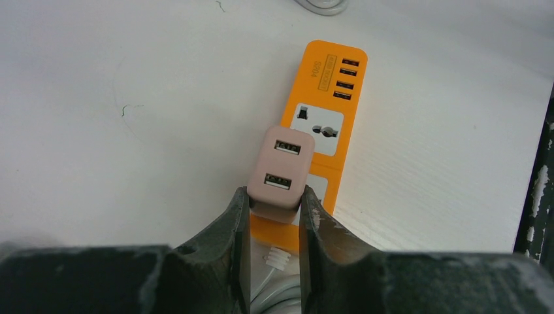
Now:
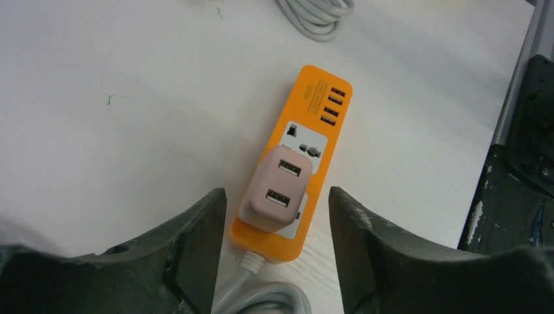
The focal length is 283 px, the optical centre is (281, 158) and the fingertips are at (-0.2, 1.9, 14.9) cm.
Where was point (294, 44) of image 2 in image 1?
[299, 23]
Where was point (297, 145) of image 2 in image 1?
[310, 127]
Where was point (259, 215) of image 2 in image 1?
[262, 204]
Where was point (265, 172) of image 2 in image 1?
[260, 155]
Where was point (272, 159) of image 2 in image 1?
[266, 141]
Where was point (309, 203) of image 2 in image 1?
[331, 188]
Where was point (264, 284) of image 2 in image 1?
[283, 279]
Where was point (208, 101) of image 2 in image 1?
[214, 98]
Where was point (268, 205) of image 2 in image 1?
[268, 190]
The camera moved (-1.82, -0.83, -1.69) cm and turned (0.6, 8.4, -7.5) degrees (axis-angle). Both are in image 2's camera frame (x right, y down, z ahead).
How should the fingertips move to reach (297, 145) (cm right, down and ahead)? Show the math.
Same point in image 1: (310, 127)
Lens distortion: small
With the camera's turn undone = (310, 127) rotated by (-0.6, -8.4, 7.5) degrees = (272, 131)
Disparity in x = 272 - 297 = -25 px
Pixels from centre = 272 - 281 = -9 px
Depth = (focal length × move right - pixels from centre × move ahead) / disparity = (283 × (-1.82) - (-9) × (-1.69)) / (-25) = (-515.06 - 15.21) / (-25) = -530.27 / (-25) = 21.2 cm
Right of the camera = (x - centre x) × depth / focal length = (297 - 281) × 21.2 / 283 = 1.2 cm
Down from the camera = (y - centre y) × depth / focal length = (145 - 158) × 21.2 / 283 = -1.0 cm
Offset = (right, down, depth) - fingertips = (1.2, -1.0, 21.2) - (-0.2, 1.9, 14.9) = (1.4, -2.9, 6.3) cm
If I closed now, would that point be between the fingertips? no
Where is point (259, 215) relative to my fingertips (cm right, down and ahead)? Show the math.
Same point in image 1: (262, 204)
Lens distortion: small
With the camera's turn undone = (262, 204) rotated by (-0.6, -8.4, 7.5) degrees = (213, 202)
Disparity in x = 213 - 259 = -46 px
Pixels from centre = 213 - 281 = -68 px
Depth = (focal length × move right - pixels from centre × move ahead) / disparity = (283 × (-1.82) - (-68) × (-1.69)) / (-46) = (-515.06 - 114.92) / (-46) = -629.98 / (-46) = 13.7 cm
Right of the camera = (x - centre x) × depth / focal length = (259 - 281) × 13.7 / 283 = -1.1 cm
Down from the camera = (y - centre y) × depth / focal length = (215 - 158) × 13.7 / 283 = 2.8 cm
Offset = (right, down, depth) - fingertips = (-1.1, 2.8, 13.7) - (-0.2, 1.9, 14.9) = (-0.9, 0.9, -1.2) cm
If I closed now, would that point be between the fingertips? yes
